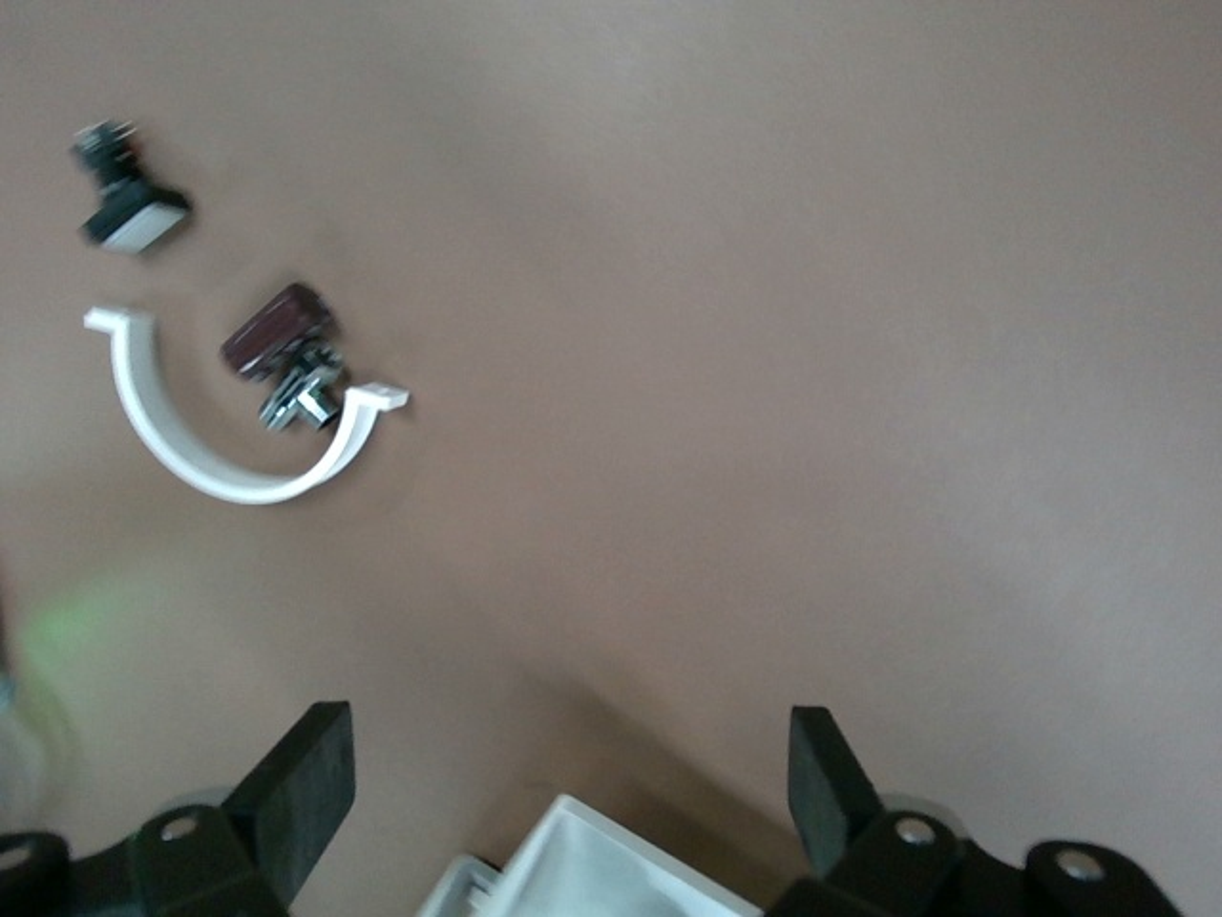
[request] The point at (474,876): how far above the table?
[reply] Its height is 16 millimetres.
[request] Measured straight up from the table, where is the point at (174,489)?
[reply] It's 0 millimetres up.
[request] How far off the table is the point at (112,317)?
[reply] Its height is 20 millimetres.
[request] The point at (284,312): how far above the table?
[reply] Its height is 23 millimetres.
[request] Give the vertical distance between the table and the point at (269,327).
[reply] Its height is 24 millimetres.
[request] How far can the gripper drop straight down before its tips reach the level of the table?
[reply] The tips are 261 millimetres up.
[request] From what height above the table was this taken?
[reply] The camera is at 397 millimetres.
